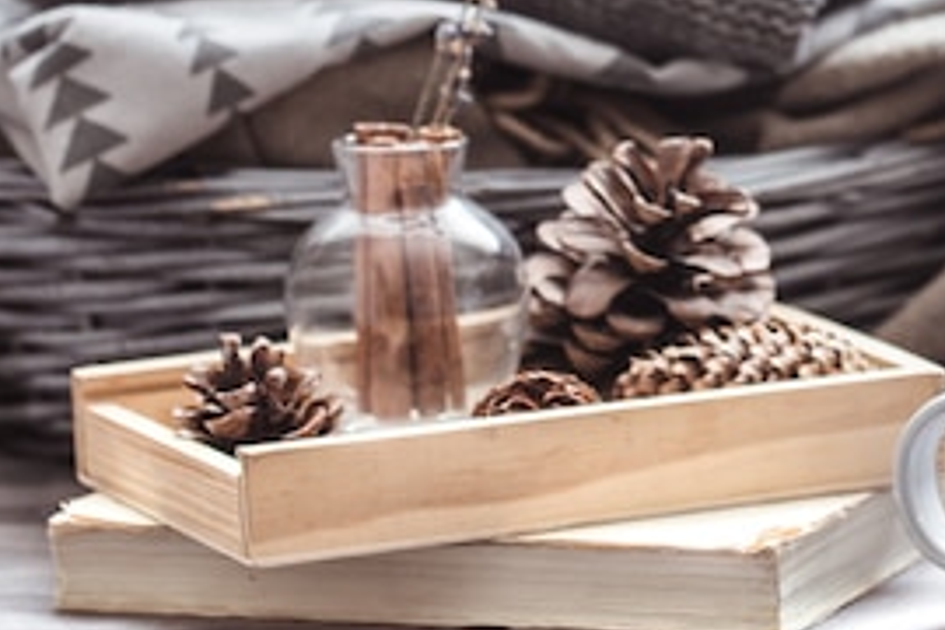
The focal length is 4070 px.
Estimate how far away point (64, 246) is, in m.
1.241
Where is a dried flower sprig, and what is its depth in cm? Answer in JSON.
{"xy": [481, 1], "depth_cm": 125.0}
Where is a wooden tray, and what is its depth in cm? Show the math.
Pixel: (488, 463)
Edges: (82, 477), (943, 386)
Span in the image = sqrt((943 - 82)^2 + (477 - 386)^2) = 866 px
Physical span ≈ 23.3 cm
Depth = focal length * physical span / span in the image = 4070 * 23.3 / 866 = 109.5 cm
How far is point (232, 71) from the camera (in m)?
1.223
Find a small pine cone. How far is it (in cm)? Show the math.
Pixel: (740, 358)
Edges: (617, 379), (852, 344)
Span in the image = sqrt((852 - 617)^2 + (379 - 344)^2) = 238 px
Physical span ≈ 6.7 cm
Depth = focal length * physical span / span in the image = 4070 * 6.7 / 238 = 114.6 cm
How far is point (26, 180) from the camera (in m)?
1.246
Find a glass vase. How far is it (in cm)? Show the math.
Pixel: (404, 281)
Edges: (397, 124), (411, 421)
Span in the image = sqrt((411 - 397)^2 + (421 - 124)^2) = 297 px
Physical span ≈ 8.4 cm
Depth = focal length * physical span / span in the image = 4070 * 8.4 / 297 = 115.1 cm
